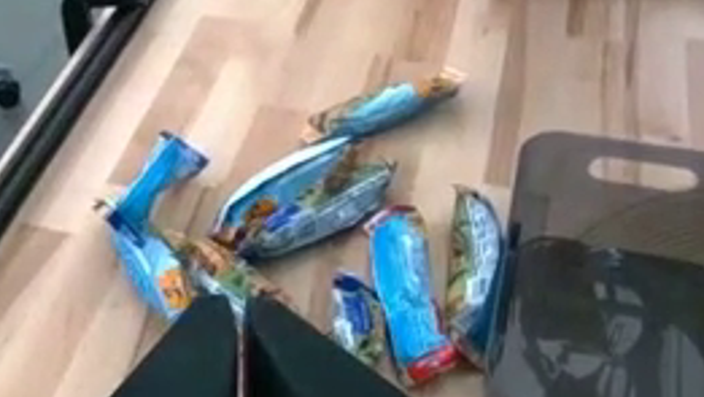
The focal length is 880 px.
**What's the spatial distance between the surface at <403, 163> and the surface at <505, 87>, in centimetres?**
9.7 cm

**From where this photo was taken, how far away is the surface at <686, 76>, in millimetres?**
631 mm

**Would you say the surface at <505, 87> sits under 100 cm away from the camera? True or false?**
True

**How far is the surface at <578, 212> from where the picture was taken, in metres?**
0.551 m

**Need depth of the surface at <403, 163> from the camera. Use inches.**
23.1 in

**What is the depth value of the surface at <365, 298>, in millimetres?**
509 mm

